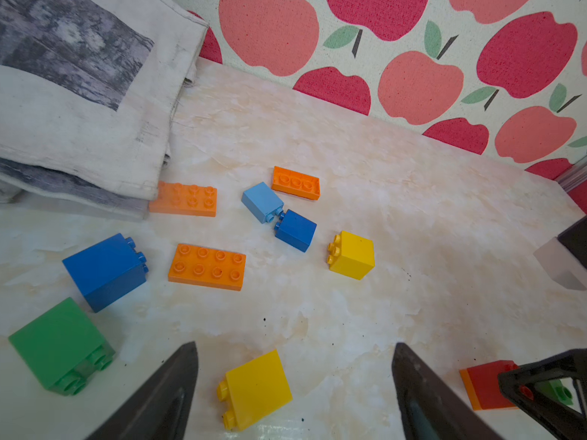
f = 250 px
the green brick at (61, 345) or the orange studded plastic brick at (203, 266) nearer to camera green brick
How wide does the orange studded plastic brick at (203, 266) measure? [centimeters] 3.3
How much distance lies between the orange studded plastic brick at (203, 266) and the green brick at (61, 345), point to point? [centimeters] 9.9
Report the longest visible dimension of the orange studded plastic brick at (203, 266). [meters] 0.062
